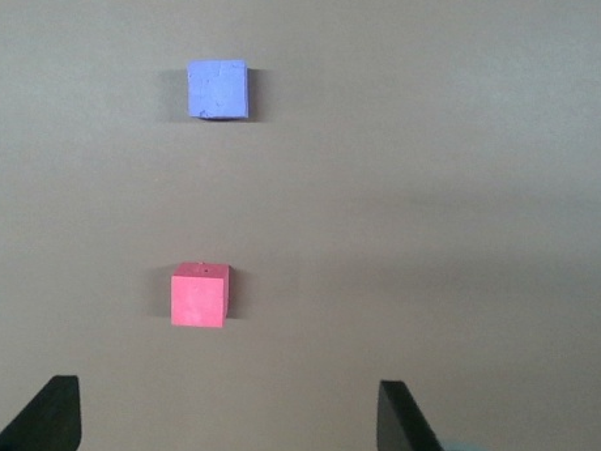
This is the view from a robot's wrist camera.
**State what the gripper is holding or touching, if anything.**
The gripper isn't holding or touching anything.

**distance camera the red-pink cube at x=201, y=294
(Unit: inches) Round it.**
Approximately 23 in

**the depth at the purple cube at x=220, y=90 (inches)? Round it.**
Approximately 21 in

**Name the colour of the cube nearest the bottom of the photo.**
The cube is pink.

**Give an estimate of the distance between the red-pink cube at x=201, y=294 and the purple cube at x=220, y=90. (Unit: inches) Round it.**
Approximately 9 in

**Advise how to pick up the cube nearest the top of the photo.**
Grip two opposite sides gently.

**How much distance separates the camera from the surface at x=0, y=17 (inches)? Round it.**
Approximately 22 in

